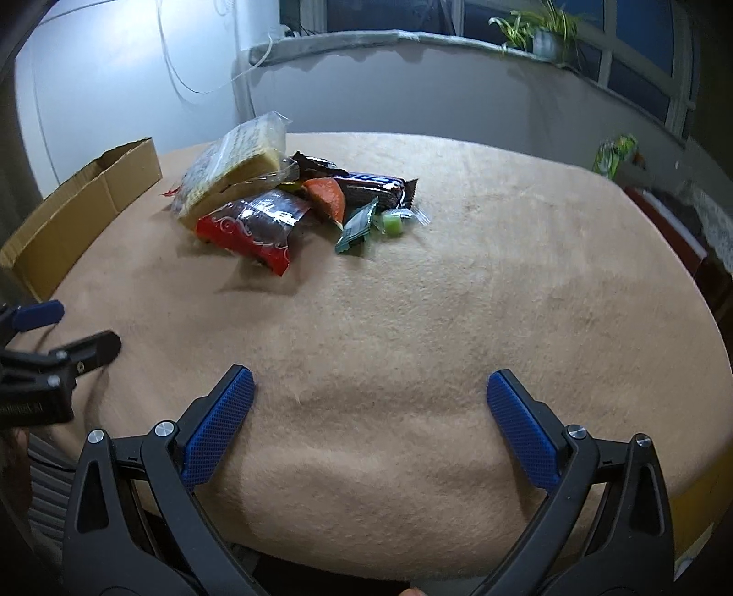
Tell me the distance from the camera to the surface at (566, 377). Somewhere near 10.7cm.
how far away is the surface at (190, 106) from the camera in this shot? About 46.1cm.
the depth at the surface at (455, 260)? Its depth is about 16.3cm.
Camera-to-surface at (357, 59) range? Approximately 55.6cm.
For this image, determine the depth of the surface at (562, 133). Depth: 58.5cm.
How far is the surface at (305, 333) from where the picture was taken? Its depth is about 12.7cm.
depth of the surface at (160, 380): Approximately 10.6cm.
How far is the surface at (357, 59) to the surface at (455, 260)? Estimated: 70.7cm.
